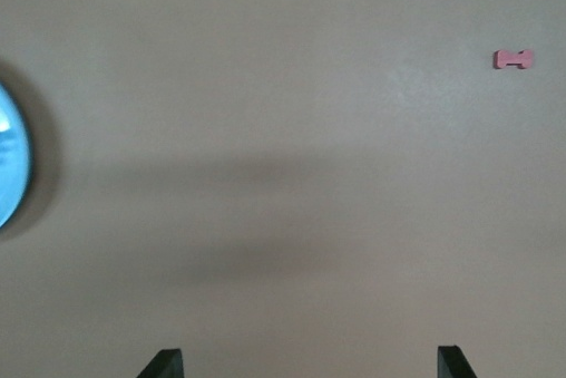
the blue plate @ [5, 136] lateral offset relative to the gripper = left 29 cm
gripper-frame vertical shift to the blue plate = up 9 cm
the blue plate range from camera = 39 cm
